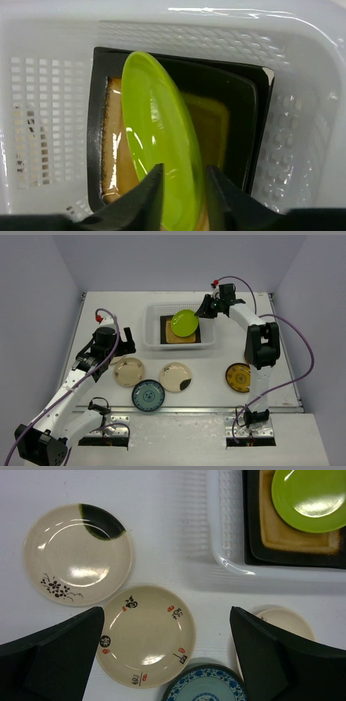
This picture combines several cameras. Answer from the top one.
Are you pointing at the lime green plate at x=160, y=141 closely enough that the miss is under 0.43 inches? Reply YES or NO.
NO
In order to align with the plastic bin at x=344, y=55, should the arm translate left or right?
Confirmed: right.
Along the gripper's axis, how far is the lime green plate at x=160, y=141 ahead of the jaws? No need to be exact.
Close to 0.04 metres.
